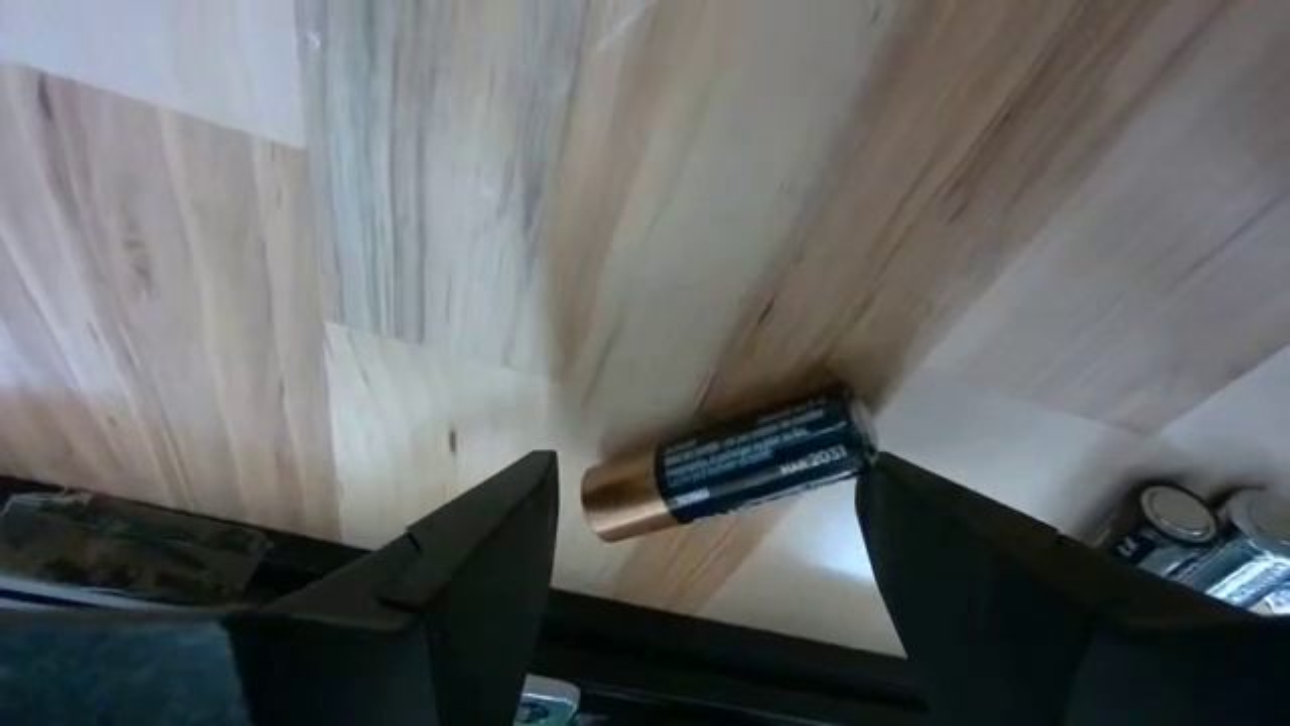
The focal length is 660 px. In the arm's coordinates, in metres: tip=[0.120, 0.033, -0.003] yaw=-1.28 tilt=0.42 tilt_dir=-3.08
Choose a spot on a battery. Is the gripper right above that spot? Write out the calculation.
Battery: pixel (728, 464)
Where the gripper would land: (712, 483)
Gap right in the image ~ 0.002 m
Gap up in the image ~ 0.008 m
Image right, in the arm's axes = (cos(yaw), sin(yaw)) = (cos(-1.28), sin(-1.28)) = (0.287, -0.958)
Image up, in the arm's axes = (-sin(yaw), cos(yaw)) = (0.958, 0.287)
Move = gap right * image right + gap up * image up = 0.002 * (0.287, -0.958) + 0.008 * (0.958, 0.287) = (0.008, 0.000) m
New position = tip + move = (0.120, 0.033) + (0.008, 0.000) = (0.128, 0.033) m
Distance to move = sqrt(0.008**2 + 0.000**2) = 0.008 m
Lined up (within 0.02 m)? 0.008 < 0.02, so yes
